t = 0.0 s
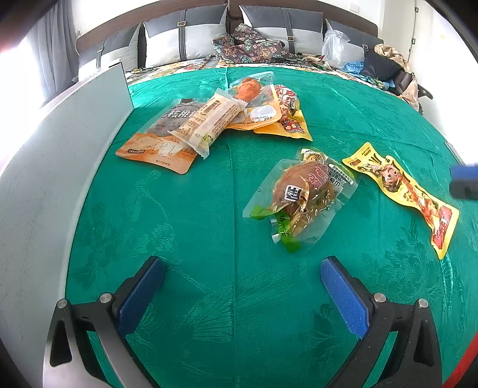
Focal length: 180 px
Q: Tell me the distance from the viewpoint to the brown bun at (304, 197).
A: 0.111 meters
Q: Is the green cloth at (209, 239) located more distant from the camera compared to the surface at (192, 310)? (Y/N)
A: Y
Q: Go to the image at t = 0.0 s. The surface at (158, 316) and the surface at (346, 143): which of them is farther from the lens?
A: the surface at (346, 143)
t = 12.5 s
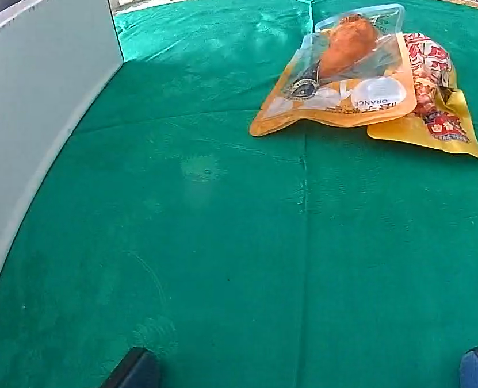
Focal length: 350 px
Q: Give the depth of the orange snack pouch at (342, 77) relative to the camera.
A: 0.204 meters
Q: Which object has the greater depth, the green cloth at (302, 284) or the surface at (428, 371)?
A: the green cloth at (302, 284)
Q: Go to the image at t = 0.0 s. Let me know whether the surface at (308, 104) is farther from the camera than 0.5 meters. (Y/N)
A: N
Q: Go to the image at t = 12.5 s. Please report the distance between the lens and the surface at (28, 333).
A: 0.127 meters
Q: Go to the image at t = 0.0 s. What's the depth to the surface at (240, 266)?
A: 0.110 meters
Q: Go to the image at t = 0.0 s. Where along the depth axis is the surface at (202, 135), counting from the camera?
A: 0.153 meters
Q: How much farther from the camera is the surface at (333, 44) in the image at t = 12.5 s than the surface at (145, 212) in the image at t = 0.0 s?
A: 0.105 meters
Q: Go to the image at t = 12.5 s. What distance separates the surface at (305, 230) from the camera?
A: 0.140 meters
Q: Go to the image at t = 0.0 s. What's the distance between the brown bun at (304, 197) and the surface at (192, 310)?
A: 0.098 meters
